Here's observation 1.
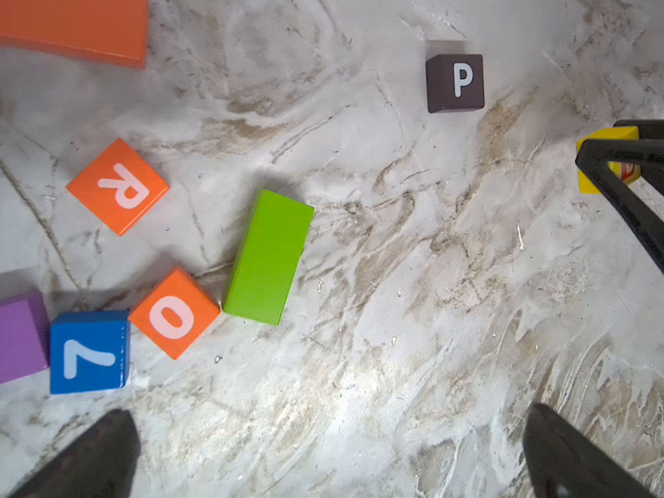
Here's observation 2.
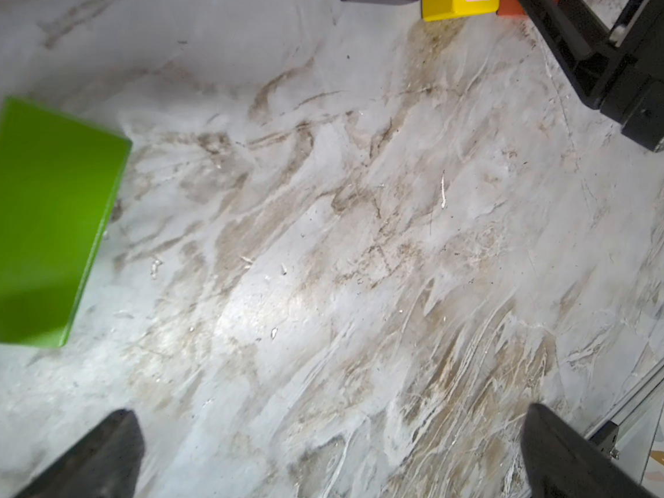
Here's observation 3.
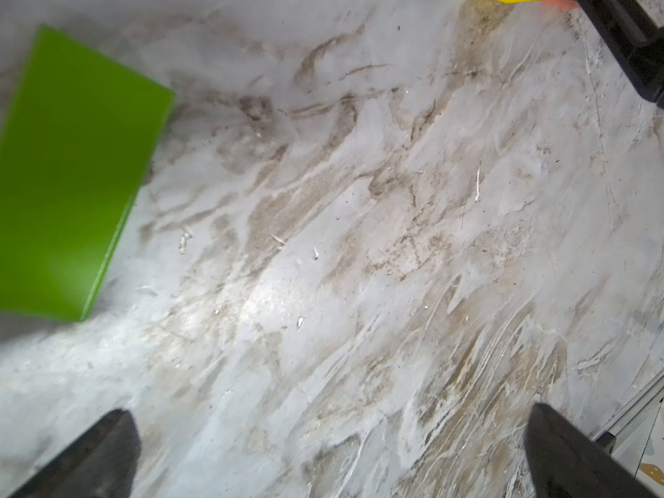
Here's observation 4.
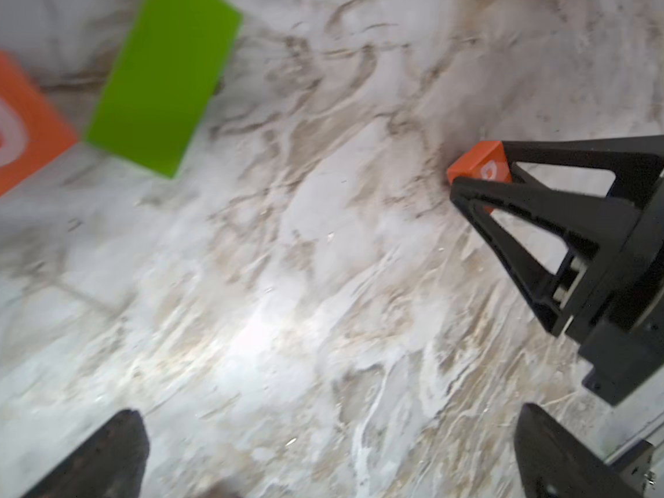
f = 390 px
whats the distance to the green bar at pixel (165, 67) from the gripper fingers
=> Around 4.3 inches, I'd say.
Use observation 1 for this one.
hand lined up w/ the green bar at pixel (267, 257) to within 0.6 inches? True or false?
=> False.
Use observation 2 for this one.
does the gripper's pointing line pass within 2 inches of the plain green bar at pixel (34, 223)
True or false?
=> False.
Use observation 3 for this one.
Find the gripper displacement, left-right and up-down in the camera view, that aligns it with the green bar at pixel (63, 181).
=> Go 2.4 inches left and 2.1 inches up.
